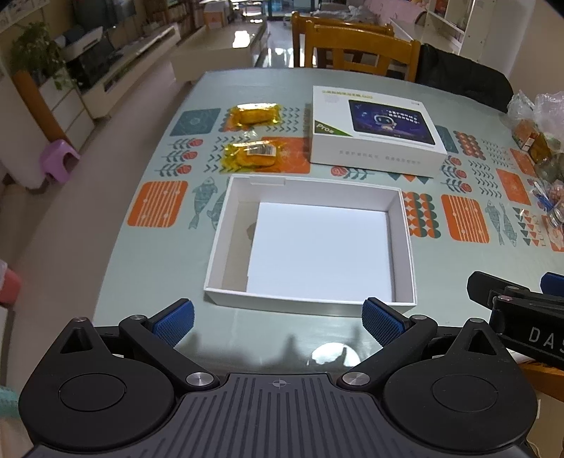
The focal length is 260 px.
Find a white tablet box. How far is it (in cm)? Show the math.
Position in the image: (298, 245)
Endpoints: (308, 313), (320, 179)
Size in the image = √((320 − 308)² + (313 − 179)²) = 135 px
True size ≈ 18.3 cm
Depth = focal length × true size ÷ size in the image = 260 × 18.3 ÷ 135 = 35.2 cm
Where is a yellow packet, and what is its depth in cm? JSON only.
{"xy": [247, 115], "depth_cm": 49.7}
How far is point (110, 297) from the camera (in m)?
0.347
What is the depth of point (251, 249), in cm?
37.4
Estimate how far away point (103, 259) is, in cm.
123.3
